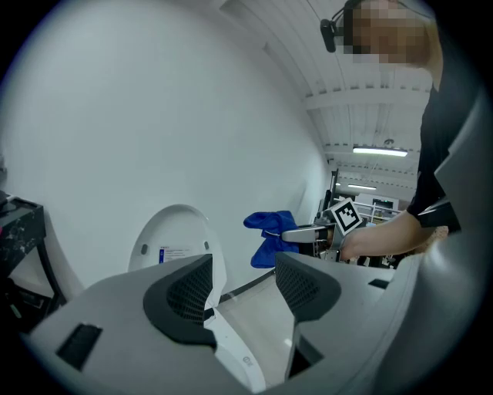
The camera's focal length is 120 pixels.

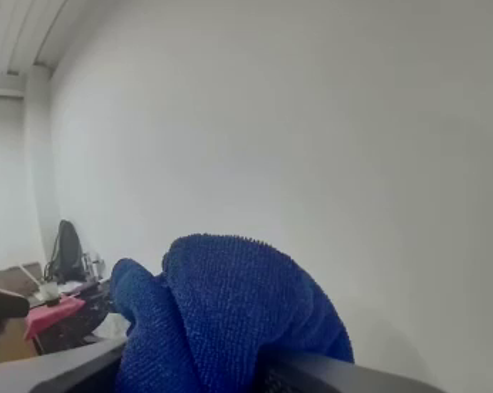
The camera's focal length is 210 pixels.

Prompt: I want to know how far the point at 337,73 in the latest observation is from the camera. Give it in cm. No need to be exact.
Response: 52

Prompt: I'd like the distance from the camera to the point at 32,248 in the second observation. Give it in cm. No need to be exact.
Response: 112

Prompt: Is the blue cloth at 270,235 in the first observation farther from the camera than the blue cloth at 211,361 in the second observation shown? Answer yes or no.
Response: yes

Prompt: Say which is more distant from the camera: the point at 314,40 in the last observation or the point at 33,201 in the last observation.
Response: point at 33,201 in the last observation

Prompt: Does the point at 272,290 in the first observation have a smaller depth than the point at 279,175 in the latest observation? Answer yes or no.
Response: no

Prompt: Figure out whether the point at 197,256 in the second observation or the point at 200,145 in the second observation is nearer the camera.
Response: point at 197,256 in the second observation

